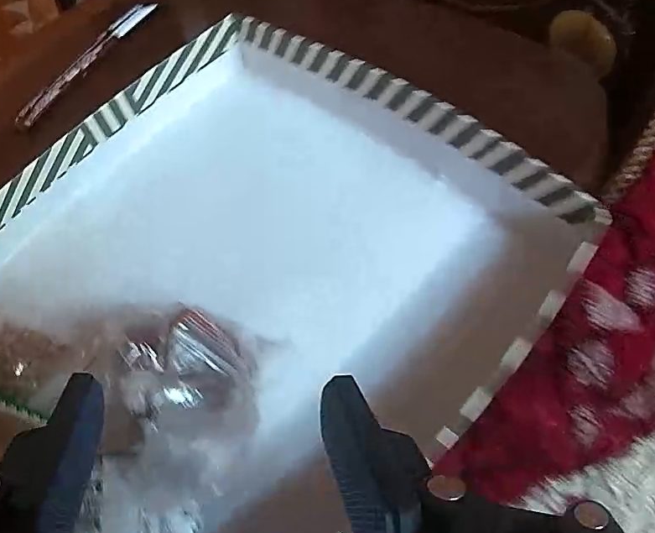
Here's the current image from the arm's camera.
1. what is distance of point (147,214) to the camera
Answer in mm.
246
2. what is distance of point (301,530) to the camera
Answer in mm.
167
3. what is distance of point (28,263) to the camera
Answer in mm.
239
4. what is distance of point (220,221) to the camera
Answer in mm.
238
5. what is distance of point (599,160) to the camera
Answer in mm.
245
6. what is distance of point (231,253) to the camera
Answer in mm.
230
